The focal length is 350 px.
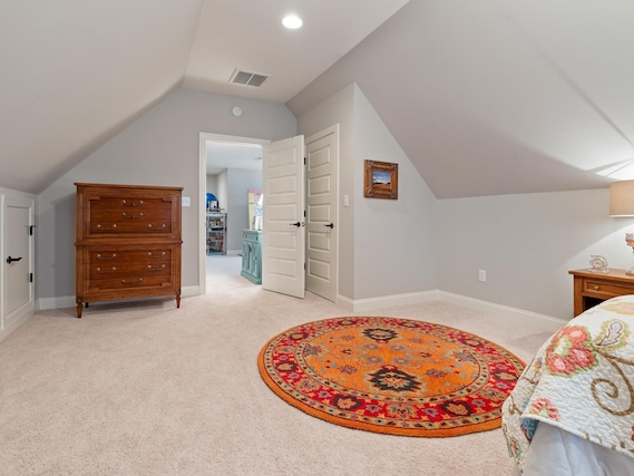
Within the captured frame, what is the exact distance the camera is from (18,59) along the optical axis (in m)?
1.38

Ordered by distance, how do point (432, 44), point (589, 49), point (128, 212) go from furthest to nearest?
point (128, 212) > point (432, 44) > point (589, 49)

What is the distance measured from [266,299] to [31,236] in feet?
8.03

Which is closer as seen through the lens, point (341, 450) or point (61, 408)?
point (341, 450)

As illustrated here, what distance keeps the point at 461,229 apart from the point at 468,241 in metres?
0.17

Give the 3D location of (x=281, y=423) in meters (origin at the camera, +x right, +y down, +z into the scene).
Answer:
(-0.17, 0.88, 1.64)

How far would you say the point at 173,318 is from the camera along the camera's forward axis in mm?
3325

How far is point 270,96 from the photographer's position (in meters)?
4.46

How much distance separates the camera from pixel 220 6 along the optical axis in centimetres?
258

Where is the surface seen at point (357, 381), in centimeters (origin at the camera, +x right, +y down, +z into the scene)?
(24, 85, 206)

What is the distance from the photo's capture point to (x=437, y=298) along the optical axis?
4234 millimetres

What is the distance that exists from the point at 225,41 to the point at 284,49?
1.75 feet

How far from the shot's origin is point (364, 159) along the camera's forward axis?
12.2ft

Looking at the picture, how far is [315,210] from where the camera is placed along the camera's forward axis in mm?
4426

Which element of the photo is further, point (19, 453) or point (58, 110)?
point (58, 110)

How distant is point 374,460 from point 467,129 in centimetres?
284

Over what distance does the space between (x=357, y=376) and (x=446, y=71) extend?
8.15 feet

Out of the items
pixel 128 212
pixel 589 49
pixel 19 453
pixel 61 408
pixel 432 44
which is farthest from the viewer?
pixel 128 212

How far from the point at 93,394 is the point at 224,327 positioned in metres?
1.27

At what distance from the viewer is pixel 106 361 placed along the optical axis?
7.54 feet

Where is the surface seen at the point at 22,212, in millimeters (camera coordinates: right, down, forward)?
(-2639, -229, 3096)

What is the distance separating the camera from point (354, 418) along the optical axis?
65.7 inches

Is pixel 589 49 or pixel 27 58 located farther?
pixel 589 49
